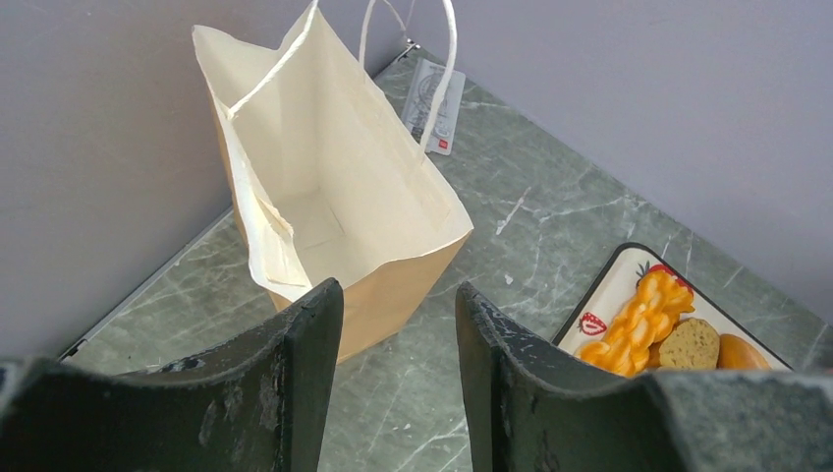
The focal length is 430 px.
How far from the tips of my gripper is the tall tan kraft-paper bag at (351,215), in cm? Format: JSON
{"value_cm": 34.1}
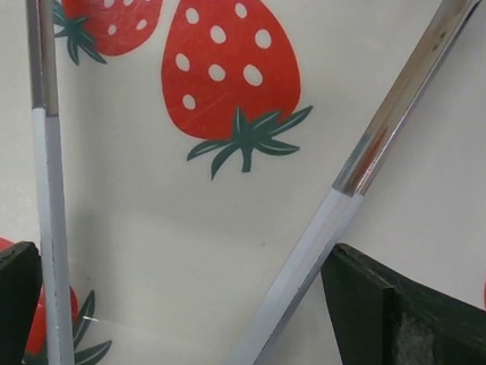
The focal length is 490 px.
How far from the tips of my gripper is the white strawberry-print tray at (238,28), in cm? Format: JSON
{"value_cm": 7.8}
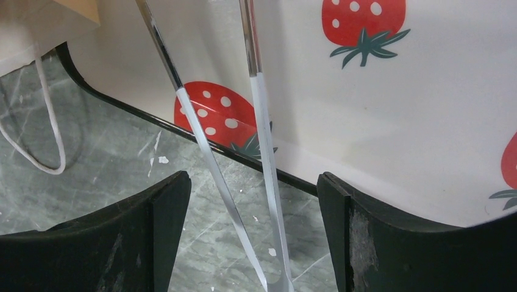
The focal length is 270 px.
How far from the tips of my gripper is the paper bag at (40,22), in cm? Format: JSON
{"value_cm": 21.1}
